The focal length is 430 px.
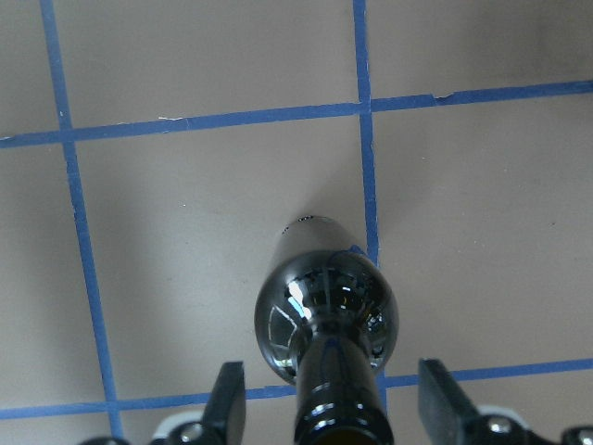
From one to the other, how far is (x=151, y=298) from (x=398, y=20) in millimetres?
304

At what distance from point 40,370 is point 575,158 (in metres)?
0.494

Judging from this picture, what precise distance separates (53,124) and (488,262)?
37.7cm

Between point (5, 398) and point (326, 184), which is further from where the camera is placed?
point (5, 398)

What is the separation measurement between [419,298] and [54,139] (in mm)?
330

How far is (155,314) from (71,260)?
8.4 centimetres

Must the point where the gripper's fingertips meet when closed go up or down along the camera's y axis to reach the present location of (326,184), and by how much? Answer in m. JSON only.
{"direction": "up", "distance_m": 0.089}

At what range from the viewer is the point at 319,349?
16.1cm

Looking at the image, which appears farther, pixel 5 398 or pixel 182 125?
pixel 5 398

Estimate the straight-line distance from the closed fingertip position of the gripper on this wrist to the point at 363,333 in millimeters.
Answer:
32

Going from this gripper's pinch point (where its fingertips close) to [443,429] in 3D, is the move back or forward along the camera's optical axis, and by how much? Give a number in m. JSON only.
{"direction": "back", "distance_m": 0.031}

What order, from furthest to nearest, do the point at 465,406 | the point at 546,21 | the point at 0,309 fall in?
1. the point at 0,309
2. the point at 546,21
3. the point at 465,406

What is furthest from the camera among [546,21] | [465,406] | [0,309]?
[0,309]

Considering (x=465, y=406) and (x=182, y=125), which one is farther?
(x=182, y=125)

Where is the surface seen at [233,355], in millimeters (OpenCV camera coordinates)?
(-60, 119, 377)

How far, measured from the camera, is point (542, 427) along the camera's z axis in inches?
15.34

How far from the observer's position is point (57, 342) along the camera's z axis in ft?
1.227

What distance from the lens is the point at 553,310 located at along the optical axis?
371mm

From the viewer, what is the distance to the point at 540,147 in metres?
0.348

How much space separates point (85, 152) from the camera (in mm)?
347

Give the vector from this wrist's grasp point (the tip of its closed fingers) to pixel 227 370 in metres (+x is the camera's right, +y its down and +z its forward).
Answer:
(-0.036, -0.009, -0.015)

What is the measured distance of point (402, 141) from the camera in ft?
1.138

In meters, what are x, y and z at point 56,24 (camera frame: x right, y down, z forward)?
(-0.191, -0.152, 0.331)

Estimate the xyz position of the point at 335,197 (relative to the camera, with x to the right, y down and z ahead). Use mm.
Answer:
(28, -19, 354)

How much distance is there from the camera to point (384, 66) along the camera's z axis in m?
0.338

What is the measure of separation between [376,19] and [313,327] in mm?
257

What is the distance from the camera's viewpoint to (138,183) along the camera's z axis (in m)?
0.352
